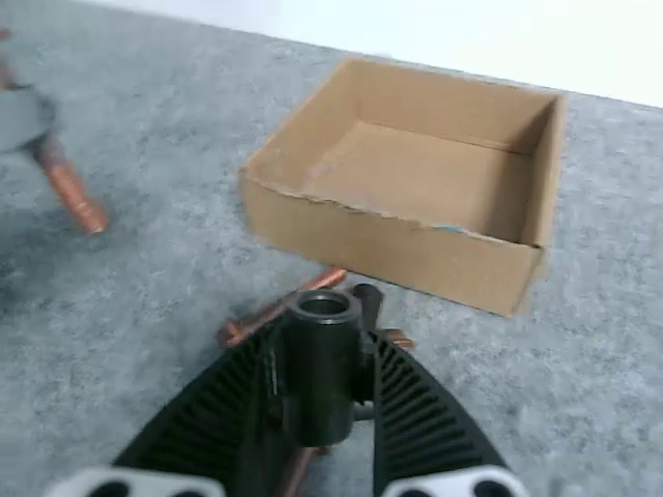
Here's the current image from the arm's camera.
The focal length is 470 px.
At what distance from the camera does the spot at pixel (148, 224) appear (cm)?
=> 28.8
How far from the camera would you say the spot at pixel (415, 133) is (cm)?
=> 35.4
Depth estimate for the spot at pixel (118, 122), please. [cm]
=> 37.1
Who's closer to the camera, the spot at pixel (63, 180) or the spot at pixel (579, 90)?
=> spot at pixel (63, 180)
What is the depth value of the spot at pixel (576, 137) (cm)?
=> 35.4
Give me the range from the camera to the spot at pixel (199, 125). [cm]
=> 36.8
